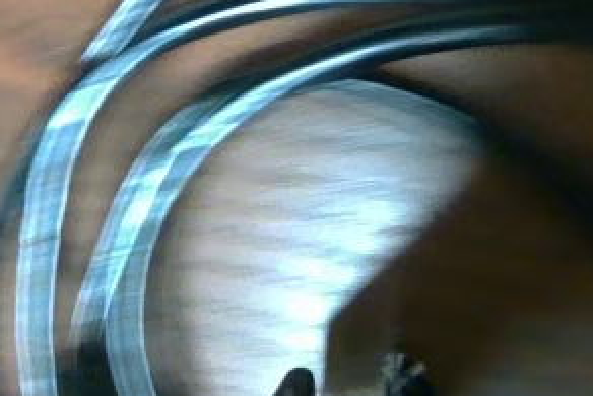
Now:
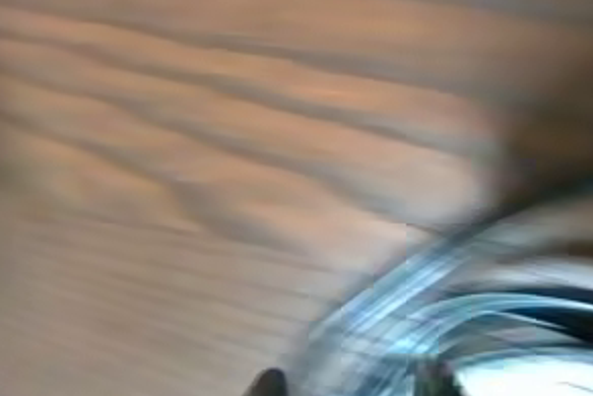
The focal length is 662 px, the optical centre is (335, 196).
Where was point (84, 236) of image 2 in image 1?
out of view
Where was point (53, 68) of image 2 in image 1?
out of view
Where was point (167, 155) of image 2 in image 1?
out of view
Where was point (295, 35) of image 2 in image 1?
out of view
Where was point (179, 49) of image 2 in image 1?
out of view
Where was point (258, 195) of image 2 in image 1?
out of view
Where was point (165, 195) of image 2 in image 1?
out of view
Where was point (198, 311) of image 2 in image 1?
out of view
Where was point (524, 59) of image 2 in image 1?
out of view
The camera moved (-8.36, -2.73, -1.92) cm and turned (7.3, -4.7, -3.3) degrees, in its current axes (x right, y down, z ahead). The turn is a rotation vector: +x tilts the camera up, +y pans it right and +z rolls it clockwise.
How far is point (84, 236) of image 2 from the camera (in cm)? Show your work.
In image 1: out of view, so can't triangulate
Depth by eye ≈ 19.2 cm
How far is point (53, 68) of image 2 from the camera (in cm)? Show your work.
In image 1: out of view, so can't triangulate
Depth by eye ≈ 18.7 cm
